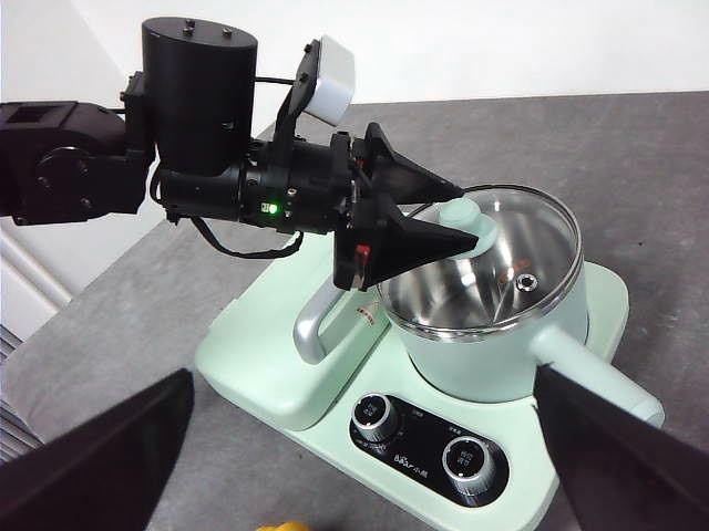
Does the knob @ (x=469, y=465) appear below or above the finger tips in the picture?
below

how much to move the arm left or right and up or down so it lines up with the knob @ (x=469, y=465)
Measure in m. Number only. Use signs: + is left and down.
-0.071, +0.179

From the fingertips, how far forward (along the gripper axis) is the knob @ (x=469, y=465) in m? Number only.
0.164

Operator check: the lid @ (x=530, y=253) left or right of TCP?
right

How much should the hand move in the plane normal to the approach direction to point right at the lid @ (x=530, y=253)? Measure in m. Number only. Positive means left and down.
-0.124, +0.056

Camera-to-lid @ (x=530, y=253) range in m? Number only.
0.375

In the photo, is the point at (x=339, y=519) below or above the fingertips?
below

